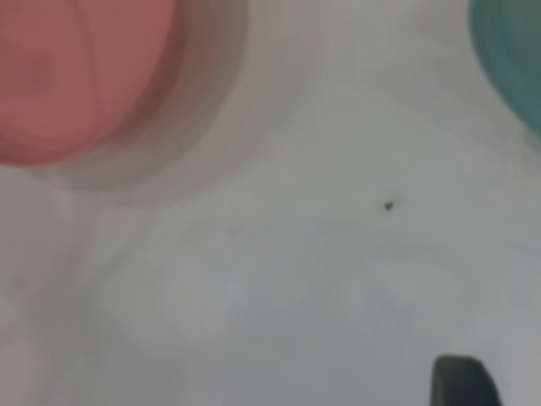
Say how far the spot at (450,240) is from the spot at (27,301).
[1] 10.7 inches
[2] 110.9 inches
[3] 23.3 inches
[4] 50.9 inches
[1] 10.7 inches
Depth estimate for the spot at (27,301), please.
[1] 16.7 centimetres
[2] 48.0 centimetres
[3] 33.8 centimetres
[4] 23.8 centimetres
[2] 48.0 centimetres
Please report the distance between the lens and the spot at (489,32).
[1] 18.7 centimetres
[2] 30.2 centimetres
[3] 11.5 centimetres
[2] 30.2 centimetres
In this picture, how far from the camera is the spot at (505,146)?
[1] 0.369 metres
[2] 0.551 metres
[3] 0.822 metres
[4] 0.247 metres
[1] 0.369 metres
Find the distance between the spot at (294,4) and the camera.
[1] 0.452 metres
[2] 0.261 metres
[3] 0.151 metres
[1] 0.452 metres
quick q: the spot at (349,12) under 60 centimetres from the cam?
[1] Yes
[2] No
[1] Yes
